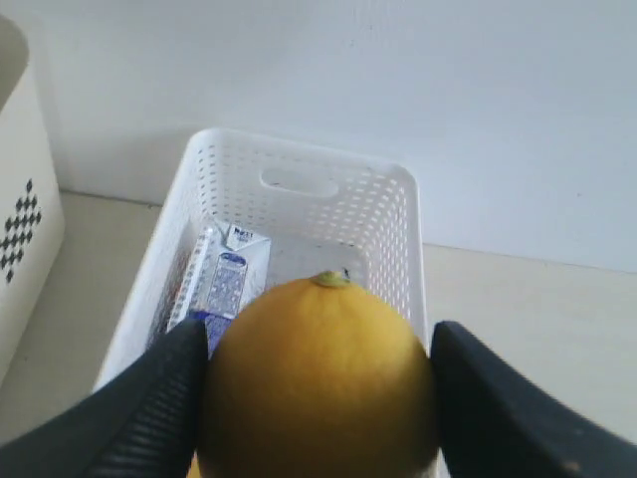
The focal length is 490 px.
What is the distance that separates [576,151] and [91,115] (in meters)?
0.312

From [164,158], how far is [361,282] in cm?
16.5

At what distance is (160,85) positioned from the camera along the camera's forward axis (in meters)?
0.295

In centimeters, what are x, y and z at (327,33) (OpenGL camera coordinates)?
(0.6, 9.9, -26.2)

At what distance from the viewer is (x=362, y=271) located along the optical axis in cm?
36.5

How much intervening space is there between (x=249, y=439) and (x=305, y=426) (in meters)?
0.011

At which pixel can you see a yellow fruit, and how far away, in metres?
(318, 372), 0.092 metres

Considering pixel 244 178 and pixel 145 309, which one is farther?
pixel 244 178

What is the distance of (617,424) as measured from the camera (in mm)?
338

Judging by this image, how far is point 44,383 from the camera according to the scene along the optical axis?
293mm

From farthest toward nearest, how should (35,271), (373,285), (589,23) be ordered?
(373,285), (35,271), (589,23)

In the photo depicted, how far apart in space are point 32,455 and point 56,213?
0.285 m

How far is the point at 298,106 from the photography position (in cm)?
30.0

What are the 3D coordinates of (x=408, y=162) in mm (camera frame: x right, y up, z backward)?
(62, 39, -333)

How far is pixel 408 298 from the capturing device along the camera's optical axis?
0.271m

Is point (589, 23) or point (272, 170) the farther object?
point (272, 170)

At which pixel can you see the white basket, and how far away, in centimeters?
(299, 180), 33.6 centimeters

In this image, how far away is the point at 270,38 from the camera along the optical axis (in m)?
0.267

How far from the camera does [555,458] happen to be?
65mm
